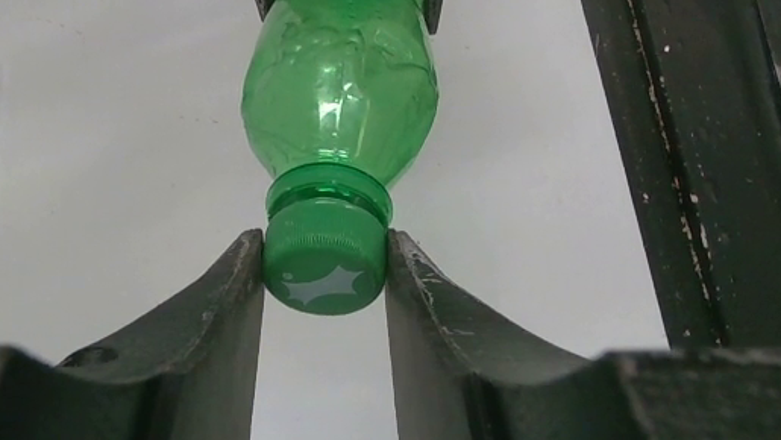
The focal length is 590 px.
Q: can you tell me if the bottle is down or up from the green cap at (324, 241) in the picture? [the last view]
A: Up
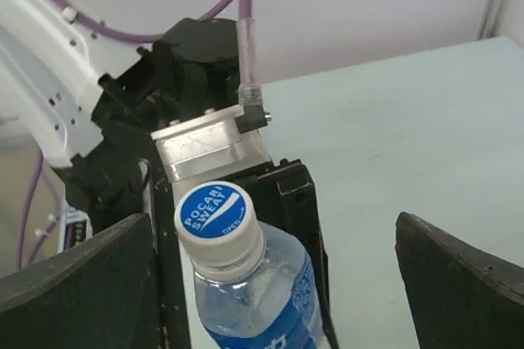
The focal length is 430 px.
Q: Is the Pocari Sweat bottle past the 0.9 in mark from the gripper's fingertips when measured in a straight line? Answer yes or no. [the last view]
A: Yes
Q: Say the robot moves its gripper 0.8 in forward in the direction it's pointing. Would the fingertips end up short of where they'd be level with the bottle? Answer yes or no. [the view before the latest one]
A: Yes
